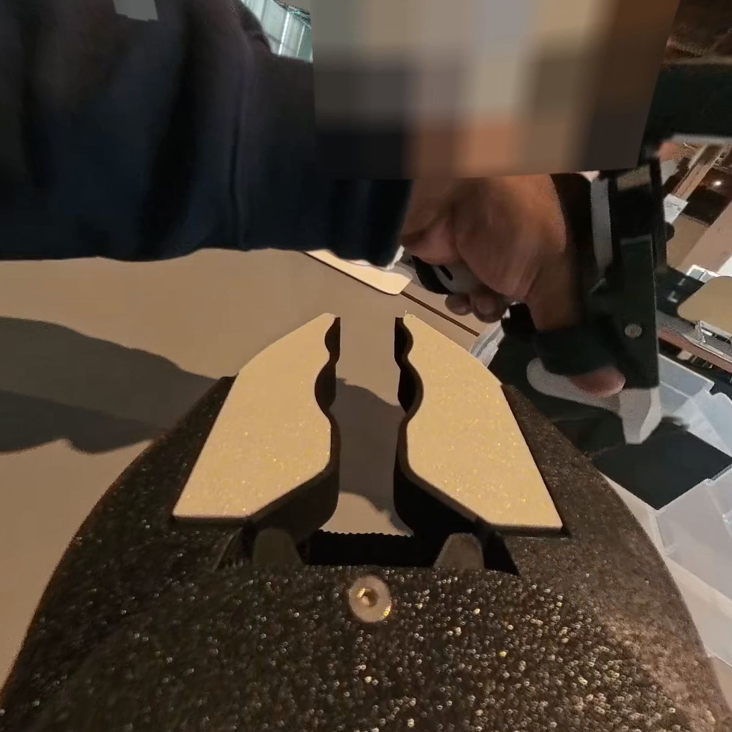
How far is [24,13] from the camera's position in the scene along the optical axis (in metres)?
0.104

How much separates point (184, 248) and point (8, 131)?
0.058 metres

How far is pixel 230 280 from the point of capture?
386 mm

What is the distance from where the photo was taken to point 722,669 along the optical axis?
0.230m

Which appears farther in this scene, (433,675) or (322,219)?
(322,219)

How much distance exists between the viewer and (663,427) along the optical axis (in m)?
0.304

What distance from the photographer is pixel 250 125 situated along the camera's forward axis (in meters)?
0.124

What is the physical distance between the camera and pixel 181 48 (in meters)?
0.115

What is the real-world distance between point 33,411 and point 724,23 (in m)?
6.328

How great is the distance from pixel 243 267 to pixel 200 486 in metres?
0.399

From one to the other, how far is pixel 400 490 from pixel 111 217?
13.9cm

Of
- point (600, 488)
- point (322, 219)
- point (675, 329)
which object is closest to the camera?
point (600, 488)

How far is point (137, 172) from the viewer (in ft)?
0.404

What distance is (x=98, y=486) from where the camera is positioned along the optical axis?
0.575 feet

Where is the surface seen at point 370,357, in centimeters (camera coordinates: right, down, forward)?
(0.5, -1.1, 36.7)

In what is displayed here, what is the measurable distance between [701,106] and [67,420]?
0.309 m

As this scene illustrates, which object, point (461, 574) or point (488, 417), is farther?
point (488, 417)

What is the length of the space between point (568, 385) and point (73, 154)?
23.4 cm

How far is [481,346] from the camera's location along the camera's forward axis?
1.020ft

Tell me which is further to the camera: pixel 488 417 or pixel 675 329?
pixel 675 329

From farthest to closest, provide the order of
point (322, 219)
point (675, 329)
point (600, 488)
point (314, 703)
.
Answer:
point (675, 329) > point (322, 219) > point (600, 488) > point (314, 703)

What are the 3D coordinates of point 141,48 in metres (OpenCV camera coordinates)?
(-0.072, -0.102, 0.111)

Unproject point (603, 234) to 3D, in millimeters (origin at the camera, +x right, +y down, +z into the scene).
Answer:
(99, -55, 149)
